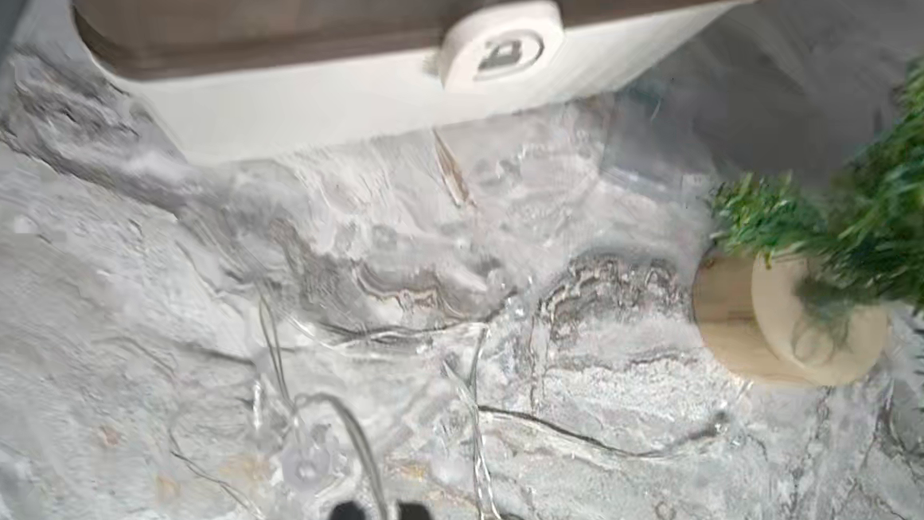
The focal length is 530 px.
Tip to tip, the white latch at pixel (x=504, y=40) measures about 51 mm.
